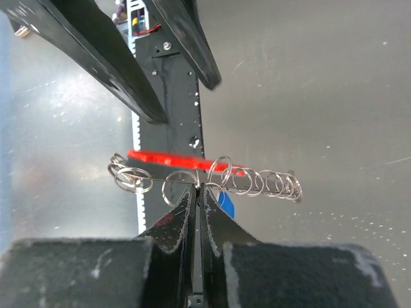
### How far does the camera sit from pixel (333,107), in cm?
37.4 centimetres

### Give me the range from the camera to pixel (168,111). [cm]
44.4 centimetres

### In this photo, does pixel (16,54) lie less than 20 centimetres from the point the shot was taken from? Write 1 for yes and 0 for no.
0

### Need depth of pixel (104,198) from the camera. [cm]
46.8 centimetres

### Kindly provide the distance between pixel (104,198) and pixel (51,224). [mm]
135 millimetres

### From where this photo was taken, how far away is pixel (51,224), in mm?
497 millimetres

